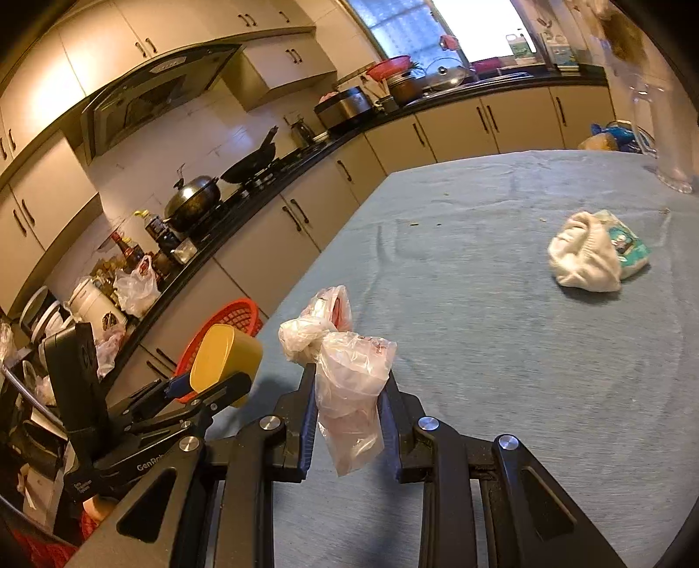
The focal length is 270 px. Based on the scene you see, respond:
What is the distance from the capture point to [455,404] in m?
0.160

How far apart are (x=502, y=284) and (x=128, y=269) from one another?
1.081 metres

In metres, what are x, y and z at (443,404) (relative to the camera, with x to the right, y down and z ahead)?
(0.067, 0.070, 0.164)

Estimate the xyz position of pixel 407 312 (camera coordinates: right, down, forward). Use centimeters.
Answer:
(5.8, 1.0, 24.1)

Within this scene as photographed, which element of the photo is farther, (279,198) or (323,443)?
(279,198)

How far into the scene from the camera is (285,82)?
1188 millimetres

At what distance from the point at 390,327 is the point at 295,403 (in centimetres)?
16.1

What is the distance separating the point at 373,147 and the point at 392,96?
342 millimetres

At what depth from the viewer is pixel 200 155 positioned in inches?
46.49

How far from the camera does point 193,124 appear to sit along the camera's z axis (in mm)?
1102

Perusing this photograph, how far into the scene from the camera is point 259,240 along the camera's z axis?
0.956 meters

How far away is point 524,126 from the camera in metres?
0.834

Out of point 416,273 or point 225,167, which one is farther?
point 225,167

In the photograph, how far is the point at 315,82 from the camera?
155.0 cm

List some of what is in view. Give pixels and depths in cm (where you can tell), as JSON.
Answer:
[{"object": "white crumpled wad", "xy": [586, 258]}, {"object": "crumpled clear-and-pink plastic bag", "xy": [345, 349]}, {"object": "teal packet", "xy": [624, 244]}, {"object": "red basket", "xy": [236, 312], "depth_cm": 45.9}]

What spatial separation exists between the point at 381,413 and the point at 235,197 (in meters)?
1.342

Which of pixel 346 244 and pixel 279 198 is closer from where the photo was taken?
pixel 346 244

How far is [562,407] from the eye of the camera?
0.115 metres
